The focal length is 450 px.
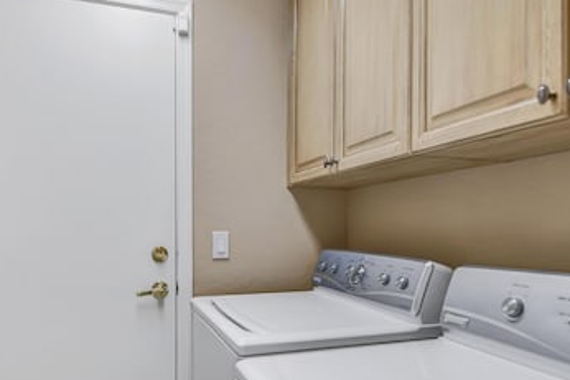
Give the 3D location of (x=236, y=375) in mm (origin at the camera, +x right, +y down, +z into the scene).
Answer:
(-116, 441, 1015)

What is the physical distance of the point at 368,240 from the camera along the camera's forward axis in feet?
6.65

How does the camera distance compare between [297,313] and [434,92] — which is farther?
[297,313]

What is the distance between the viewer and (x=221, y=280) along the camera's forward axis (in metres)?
1.97

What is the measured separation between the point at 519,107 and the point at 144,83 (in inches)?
58.2

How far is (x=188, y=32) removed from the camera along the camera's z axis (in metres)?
1.99

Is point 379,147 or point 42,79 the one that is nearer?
point 379,147

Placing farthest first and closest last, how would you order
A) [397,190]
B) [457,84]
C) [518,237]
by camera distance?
[397,190] → [518,237] → [457,84]

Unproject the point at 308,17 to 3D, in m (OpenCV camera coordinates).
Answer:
(0.10, -0.72, 1.96)

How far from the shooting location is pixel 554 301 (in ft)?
3.02

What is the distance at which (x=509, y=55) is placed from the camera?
0.95 m

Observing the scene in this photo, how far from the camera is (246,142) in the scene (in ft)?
6.78

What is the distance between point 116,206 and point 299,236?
832mm

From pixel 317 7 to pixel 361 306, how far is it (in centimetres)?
120

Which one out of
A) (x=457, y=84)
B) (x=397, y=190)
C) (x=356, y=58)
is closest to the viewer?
(x=457, y=84)

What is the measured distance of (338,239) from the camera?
2.20 m

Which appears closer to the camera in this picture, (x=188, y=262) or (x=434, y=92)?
(x=434, y=92)

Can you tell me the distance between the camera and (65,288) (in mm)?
1731

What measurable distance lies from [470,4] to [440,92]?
20cm

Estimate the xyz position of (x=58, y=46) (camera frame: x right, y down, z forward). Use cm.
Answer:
(-90, -56, 180)

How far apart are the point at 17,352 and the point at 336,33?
1706 mm

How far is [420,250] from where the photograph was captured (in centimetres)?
168

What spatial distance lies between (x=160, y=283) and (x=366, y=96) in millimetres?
1123
